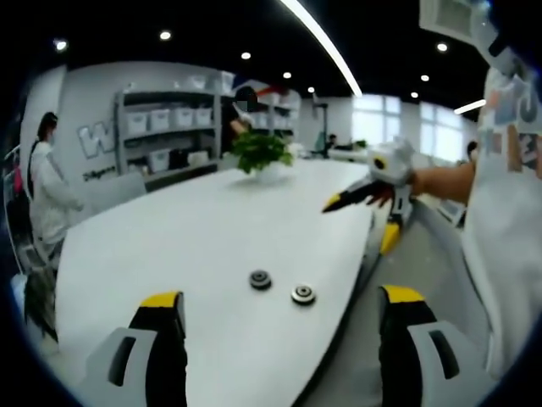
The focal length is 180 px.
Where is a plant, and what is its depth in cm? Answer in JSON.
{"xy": [257, 150], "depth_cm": 88.2}
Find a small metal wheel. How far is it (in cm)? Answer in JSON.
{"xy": [260, 279], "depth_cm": 31.5}
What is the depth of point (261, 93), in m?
3.342
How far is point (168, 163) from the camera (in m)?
2.019
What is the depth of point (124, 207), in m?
0.728
